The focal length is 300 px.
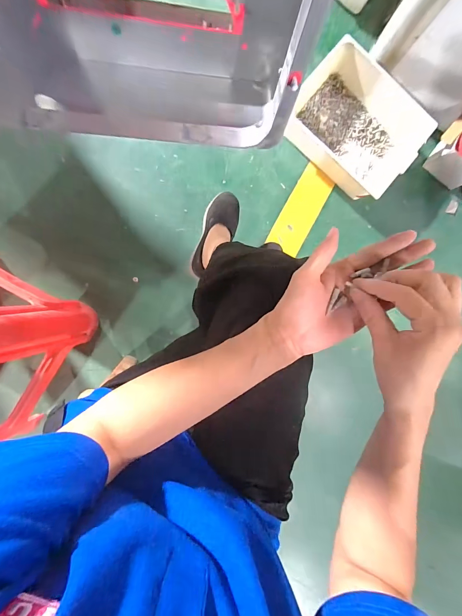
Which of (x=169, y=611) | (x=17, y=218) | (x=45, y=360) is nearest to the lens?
(x=169, y=611)

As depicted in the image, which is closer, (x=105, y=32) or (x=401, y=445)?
(x=401, y=445)

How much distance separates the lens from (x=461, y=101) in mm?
870

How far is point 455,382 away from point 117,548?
1.123 m

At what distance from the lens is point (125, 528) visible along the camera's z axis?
217mm

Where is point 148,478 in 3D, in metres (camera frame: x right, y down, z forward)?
(-0.088, 0.181, 0.316)

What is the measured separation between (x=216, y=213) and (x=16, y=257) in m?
0.560

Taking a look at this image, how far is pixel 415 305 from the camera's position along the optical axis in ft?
0.789

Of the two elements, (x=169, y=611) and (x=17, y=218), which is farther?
(x=17, y=218)

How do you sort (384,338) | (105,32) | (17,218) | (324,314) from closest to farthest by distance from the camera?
(384,338), (324,314), (105,32), (17,218)

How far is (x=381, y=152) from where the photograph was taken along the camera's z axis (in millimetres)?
931

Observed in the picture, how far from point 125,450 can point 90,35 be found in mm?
482

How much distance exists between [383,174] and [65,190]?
0.915 meters

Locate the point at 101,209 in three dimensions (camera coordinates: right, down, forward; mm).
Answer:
(-370, -281, 850)

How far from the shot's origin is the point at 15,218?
812 millimetres

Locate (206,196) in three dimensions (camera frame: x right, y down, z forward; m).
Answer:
(-0.074, -0.332, 0.891)

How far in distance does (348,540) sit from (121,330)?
0.718m

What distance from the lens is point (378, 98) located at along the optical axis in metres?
0.883

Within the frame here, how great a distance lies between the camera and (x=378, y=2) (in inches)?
34.51

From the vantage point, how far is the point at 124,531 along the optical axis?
21.4 centimetres

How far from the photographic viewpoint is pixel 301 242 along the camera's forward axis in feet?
2.990

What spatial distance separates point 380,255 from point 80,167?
845 millimetres

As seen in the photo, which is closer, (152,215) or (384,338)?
(384,338)
